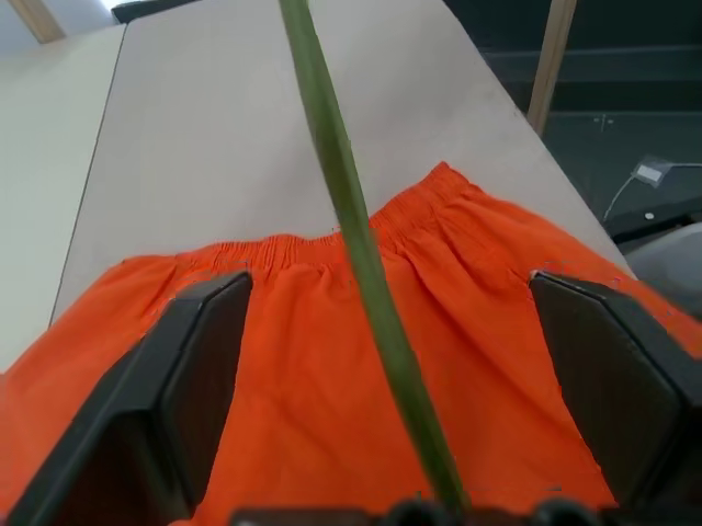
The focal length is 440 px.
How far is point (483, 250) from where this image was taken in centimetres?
25.1

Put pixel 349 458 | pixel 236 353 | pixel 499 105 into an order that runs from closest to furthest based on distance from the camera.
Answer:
pixel 236 353, pixel 349 458, pixel 499 105

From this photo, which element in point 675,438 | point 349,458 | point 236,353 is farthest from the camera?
point 349,458

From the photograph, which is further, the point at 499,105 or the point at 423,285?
the point at 499,105

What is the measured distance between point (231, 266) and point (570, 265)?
7.91 inches

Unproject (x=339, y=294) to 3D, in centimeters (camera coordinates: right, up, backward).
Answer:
(-0.6, -2.0, -25.2)

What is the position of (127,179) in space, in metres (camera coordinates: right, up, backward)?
(-0.200, 0.072, -0.384)

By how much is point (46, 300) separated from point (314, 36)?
313mm

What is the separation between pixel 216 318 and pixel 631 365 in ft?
0.23

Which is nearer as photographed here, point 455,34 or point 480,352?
point 480,352

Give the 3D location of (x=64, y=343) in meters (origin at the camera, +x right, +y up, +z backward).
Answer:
(-0.162, -0.048, -0.240)

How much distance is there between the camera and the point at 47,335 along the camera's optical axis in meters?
0.24

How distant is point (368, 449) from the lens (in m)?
0.20

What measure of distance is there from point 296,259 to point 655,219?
0.38 m

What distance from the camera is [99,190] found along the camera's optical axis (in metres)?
0.38

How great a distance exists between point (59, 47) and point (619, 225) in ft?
2.39

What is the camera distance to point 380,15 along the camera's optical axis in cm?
47.6

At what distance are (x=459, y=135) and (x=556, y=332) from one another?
0.28 meters

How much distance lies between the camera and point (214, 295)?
0.08 metres

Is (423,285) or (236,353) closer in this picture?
(236,353)

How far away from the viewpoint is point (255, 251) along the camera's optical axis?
283 mm

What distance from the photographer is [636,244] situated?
17.38 inches

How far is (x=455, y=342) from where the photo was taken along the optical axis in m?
0.23
